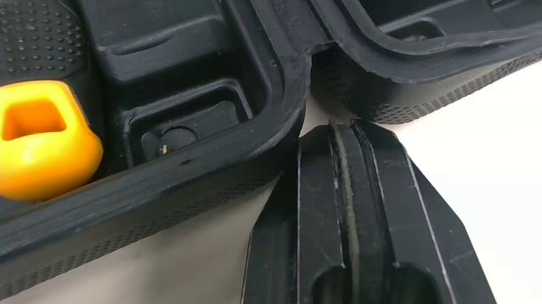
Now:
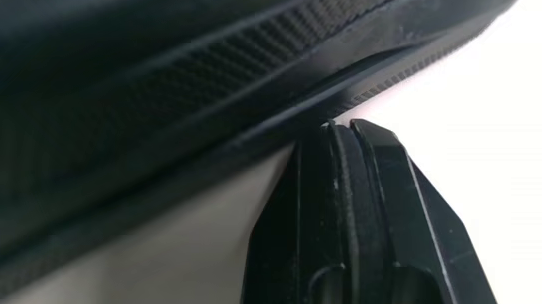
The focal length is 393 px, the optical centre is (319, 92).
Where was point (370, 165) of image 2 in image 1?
on the gripper
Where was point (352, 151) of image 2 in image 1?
on the gripper
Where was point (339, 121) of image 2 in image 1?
on the gripper
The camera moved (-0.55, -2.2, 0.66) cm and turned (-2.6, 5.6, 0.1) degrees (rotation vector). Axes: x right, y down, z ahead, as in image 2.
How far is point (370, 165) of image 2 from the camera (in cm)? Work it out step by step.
In image 1: it moves with the camera, so can't triangulate
Depth by eye ≈ 6.8 cm
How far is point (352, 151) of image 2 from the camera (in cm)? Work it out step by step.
In image 1: it moves with the camera, so can't triangulate
Depth by eye ≈ 7.0 cm
